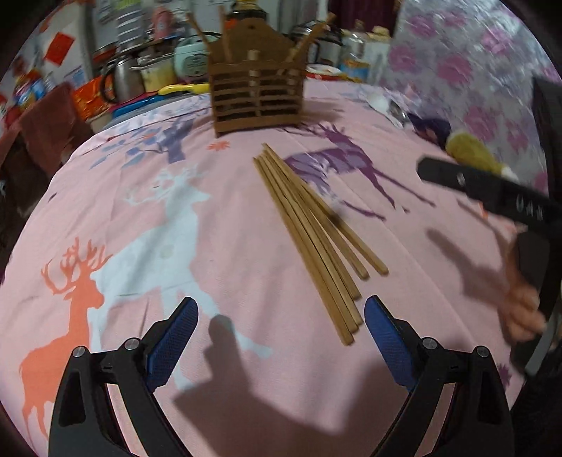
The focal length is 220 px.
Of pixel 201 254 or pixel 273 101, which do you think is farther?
pixel 273 101

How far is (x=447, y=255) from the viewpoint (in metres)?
0.163

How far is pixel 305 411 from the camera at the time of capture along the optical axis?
0.301 ft

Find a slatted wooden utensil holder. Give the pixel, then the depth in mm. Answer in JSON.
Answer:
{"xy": [256, 95], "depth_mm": 266}

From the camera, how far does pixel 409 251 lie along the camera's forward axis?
167 millimetres

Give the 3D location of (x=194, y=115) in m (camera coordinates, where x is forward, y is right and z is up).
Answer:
(0.363, -0.180, 0.254)

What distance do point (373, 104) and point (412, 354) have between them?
570mm

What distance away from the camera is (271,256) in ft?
0.524

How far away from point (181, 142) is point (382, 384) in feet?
1.190

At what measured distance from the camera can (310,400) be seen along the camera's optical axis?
3.81 inches

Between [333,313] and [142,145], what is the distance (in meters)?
0.349

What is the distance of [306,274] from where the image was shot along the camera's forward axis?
0.496ft

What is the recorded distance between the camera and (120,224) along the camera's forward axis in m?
0.172

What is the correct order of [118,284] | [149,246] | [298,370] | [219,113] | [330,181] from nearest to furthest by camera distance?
[298,370] < [118,284] < [149,246] < [330,181] < [219,113]

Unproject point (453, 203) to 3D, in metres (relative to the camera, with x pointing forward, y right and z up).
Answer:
(0.212, 0.222, 0.046)

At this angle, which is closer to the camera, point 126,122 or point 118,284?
point 118,284

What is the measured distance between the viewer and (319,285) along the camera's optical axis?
14.4 cm

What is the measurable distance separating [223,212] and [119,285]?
4.37 inches

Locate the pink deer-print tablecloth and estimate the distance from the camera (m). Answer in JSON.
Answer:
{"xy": [141, 218], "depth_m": 0.177}
